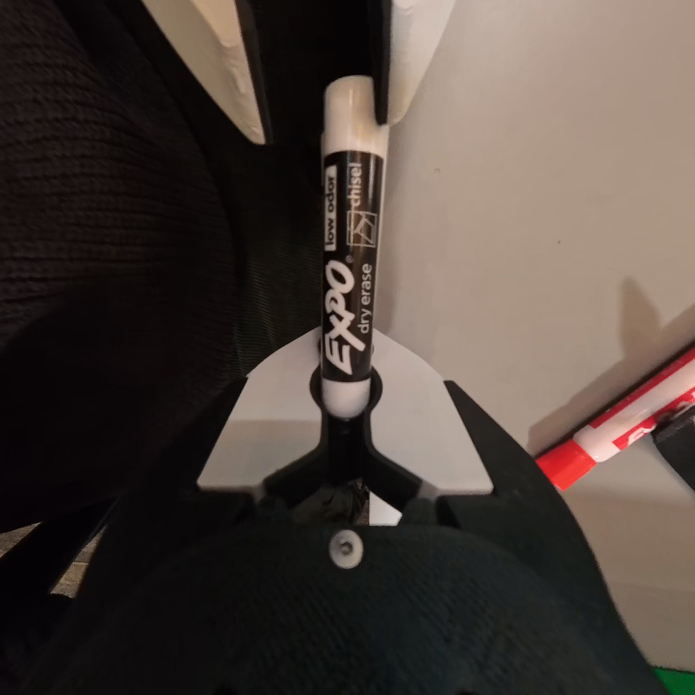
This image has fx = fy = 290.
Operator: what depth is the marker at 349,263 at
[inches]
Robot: 3.2 in.
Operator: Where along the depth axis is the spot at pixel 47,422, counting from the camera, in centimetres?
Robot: 13.6 cm.
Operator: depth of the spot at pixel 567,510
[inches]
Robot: 2.4 in.
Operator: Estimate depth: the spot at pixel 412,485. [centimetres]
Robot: 6.7 cm.
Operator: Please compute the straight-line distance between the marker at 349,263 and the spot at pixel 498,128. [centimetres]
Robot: 11.1 cm.
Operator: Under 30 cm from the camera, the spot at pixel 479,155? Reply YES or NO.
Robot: YES.
